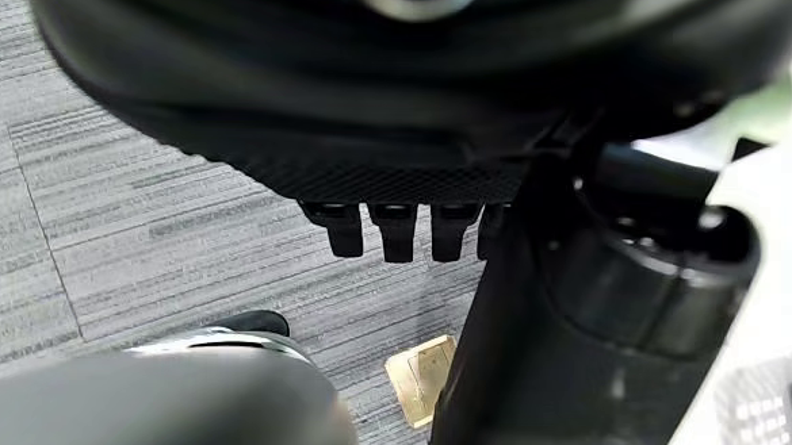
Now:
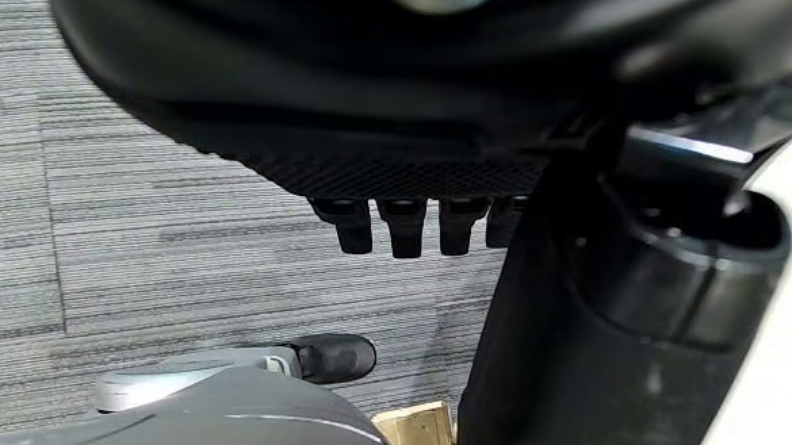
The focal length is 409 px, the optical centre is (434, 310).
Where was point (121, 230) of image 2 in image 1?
[112, 234]
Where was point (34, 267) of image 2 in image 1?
[40, 284]
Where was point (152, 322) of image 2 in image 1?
[161, 313]
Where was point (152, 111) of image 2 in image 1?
on the gripper
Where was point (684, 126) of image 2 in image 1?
moved
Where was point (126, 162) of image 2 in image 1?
[103, 170]
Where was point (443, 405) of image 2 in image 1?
[448, 338]
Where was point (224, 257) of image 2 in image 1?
[213, 241]
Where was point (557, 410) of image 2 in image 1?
on the gripper
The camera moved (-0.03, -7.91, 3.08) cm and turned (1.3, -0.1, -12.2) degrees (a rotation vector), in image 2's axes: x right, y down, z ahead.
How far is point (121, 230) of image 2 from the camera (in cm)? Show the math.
In image 1: (112, 234)
Lens distortion: small
With the camera's turn undone = (112, 234) rotated by (-1.3, 0.1, 12.2) degrees = (137, 178)
Shift in y = 178 − 230 = -52 px
Pixels from centre = 178 − 310 = -132 px
Depth = (focal length × move down − pixels from centre × move ahead) / shift = (409 × (-7.91) − (-132) × 3.08) / (-52) = (-3235.19 − (-406.56)) / (-52) = -2828.63 / (-52) = 54.4 cm
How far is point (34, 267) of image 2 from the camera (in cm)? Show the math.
In image 1: (40, 284)
Lens distortion: small
With the camera's turn undone = (40, 284) rotated by (-1.3, 0.1, 12.2) degrees = (56, 211)
Shift in y = 211 − 267 = -56 px
Pixels from centre = 211 − 310 = -99 px
Depth = (focal length × move down − pixels from centre × move ahead) / shift = (409 × (-7.91) − (-99) × 3.08) / (-56) = (-3235.19 − (-304.92)) / (-56) = -2930.27 / (-56) = 52.3 cm
